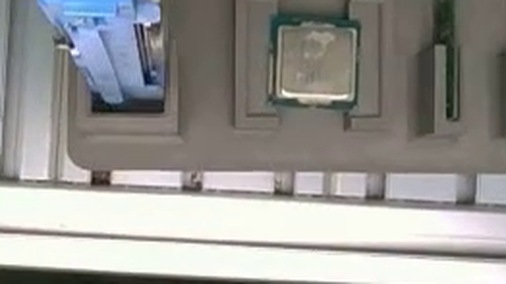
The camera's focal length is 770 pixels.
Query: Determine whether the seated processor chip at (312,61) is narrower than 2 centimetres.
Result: no
